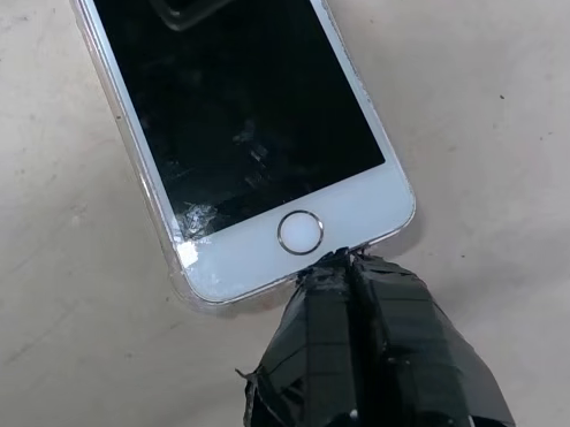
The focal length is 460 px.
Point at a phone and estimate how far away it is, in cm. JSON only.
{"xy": [268, 168], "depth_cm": 11.1}
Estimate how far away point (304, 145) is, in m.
0.11
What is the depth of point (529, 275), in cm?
11.9
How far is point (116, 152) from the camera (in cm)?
11.9
